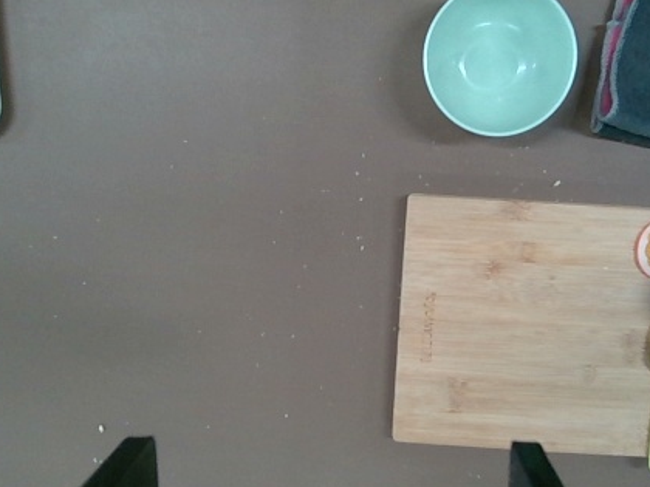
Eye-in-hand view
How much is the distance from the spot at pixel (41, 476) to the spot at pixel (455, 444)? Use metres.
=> about 0.425 metres
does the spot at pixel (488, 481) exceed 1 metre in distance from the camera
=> no
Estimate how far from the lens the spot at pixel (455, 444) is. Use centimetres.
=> about 56.3 centimetres
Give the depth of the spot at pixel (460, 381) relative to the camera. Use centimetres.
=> about 54.9 centimetres
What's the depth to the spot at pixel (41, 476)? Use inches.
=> about 25.2 inches
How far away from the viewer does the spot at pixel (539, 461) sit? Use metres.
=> about 0.131 metres
